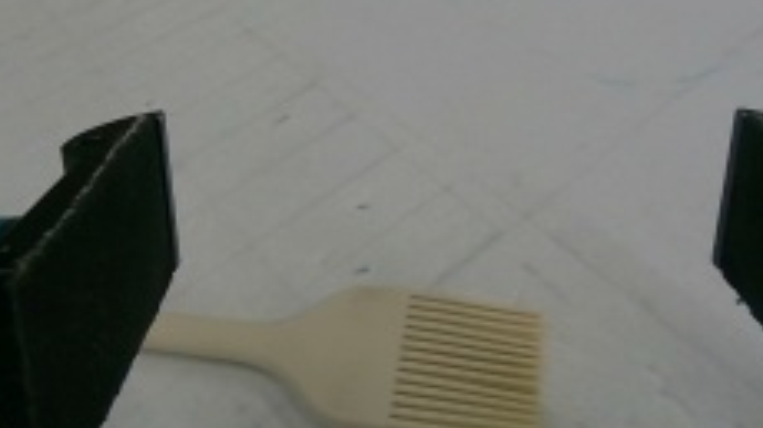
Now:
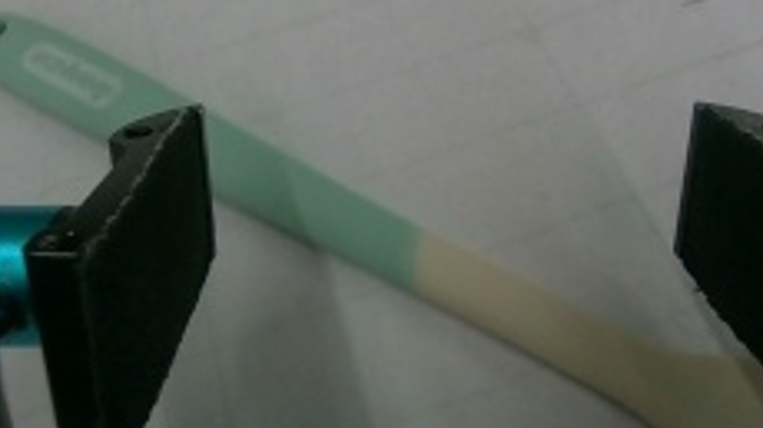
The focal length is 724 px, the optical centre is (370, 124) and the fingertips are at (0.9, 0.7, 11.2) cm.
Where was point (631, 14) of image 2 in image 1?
[244, 137]
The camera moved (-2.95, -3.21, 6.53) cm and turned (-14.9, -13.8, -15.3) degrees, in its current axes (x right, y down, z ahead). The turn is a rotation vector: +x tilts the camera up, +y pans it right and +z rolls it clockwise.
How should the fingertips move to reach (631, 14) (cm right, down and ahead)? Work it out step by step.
In image 1: (244, 137)
Lens distortion: small
Without the rotation = (244, 137) rotated by (14.9, 13.8, 15.3) degrees = (444, -64)
Shift in x = 444 - 631 = -187 px
Pixels from centre = 444 - 370 = 74 px
Depth = (focal length * move right - pixels from centre * move ahead) / shift = (724 * (-2.95) - 74 * 6.53) / (-187) = (-2135.8 - 483.22) / (-187) = -2619.02 / (-187) = 14.0 cm
Right of the camera = (x - centre x) * depth / focal length = (631 - 370) * 14.0 / 724 = 5.0 cm
Down from the camera = (y - centre y) * depth / focal length = (14 - 124) * 14.0 / 724 = -2.1 cm
Offset = (right, down, depth) - fingertips = (5.0, -2.1, 14.0) - (0.9, 0.7, 11.2) = (4.1, -2.8, 2.8) cm
Is that point where the fingertips would close? no
